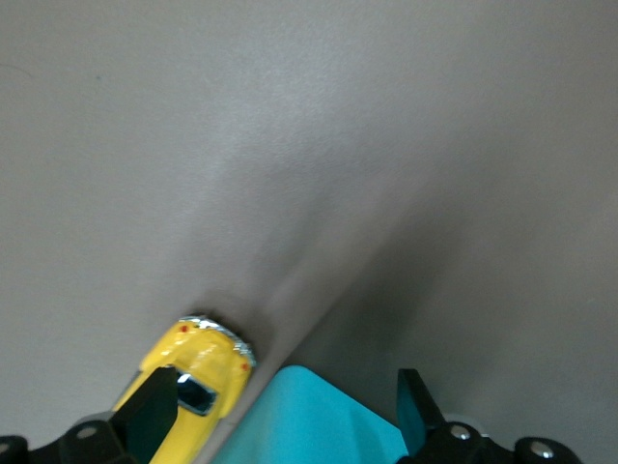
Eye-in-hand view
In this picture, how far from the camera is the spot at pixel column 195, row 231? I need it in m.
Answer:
0.181
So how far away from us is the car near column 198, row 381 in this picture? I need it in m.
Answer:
0.168
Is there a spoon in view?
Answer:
No, there is no spoon in view.
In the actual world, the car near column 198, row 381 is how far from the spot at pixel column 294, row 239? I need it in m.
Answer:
0.078
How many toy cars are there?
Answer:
Just one
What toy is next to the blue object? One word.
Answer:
Car
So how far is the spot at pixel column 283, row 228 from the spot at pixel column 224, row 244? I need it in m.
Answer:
0.030
